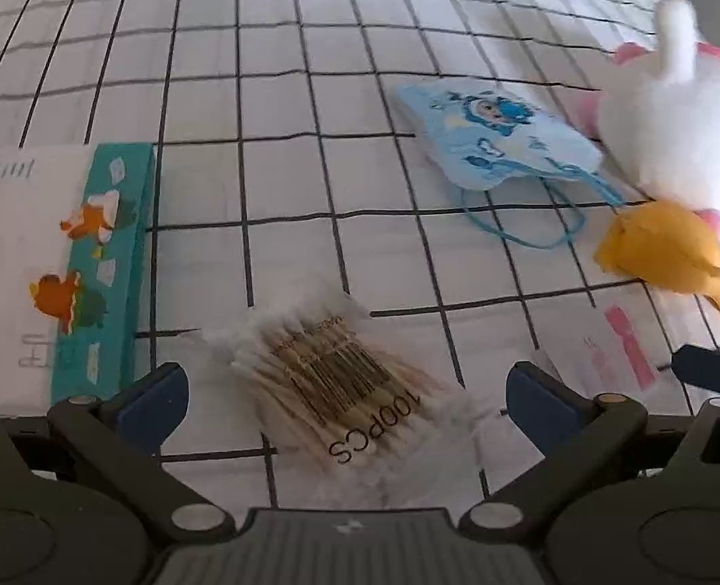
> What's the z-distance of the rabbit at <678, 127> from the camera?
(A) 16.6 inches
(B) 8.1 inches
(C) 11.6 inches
B
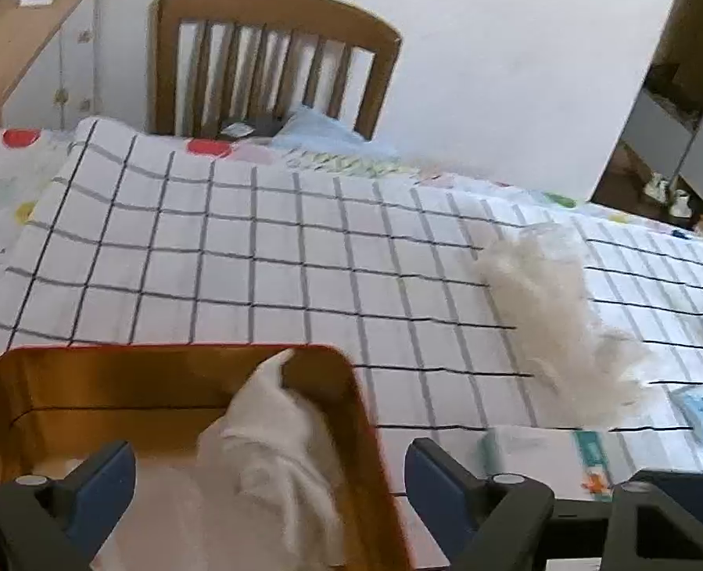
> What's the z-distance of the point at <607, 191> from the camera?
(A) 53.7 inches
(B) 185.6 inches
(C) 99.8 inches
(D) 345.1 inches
C
